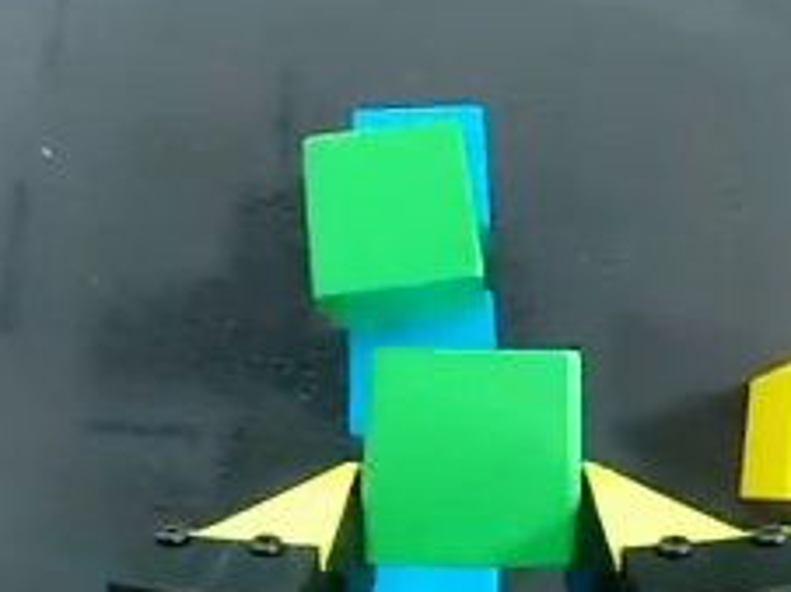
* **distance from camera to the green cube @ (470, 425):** 101 mm
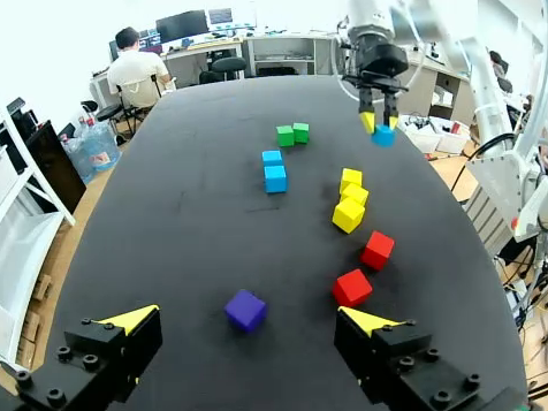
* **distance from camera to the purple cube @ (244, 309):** 228 mm
